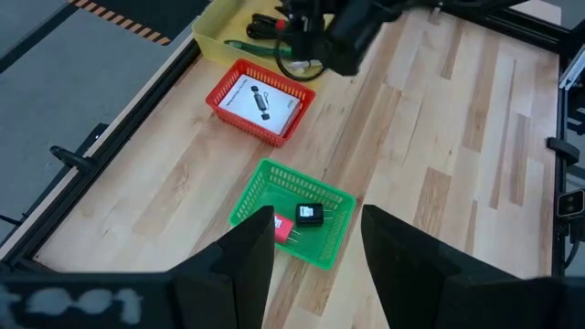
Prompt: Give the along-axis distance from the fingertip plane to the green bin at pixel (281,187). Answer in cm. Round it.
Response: roughly 35 cm

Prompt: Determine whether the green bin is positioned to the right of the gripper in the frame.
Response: no

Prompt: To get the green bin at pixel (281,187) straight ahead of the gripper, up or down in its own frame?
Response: down

